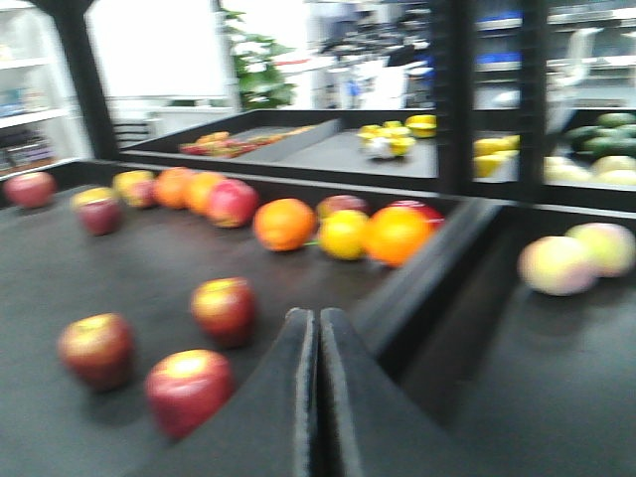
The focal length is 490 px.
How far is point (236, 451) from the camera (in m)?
0.06
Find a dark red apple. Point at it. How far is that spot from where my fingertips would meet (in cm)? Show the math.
Where the fingertips would meet: at (315, 346), depth: about 12.0 cm
Dark red apple: at (233, 201), depth: about 96.8 cm
Forward = object depth - fingertip depth = 96.8 - 12.0 = 84.8 cm
Right of the fingertips: about -16.2 cm
Down from the fingertips: about -7.5 cm
Straight-line distance = sqrt(forward^2 + right^2 + down^2) = sqrt(84.8^2 + (-16.2)^2 + (-7.5)^2) = 86.7 cm
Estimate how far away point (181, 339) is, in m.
0.64
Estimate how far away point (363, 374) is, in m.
0.09
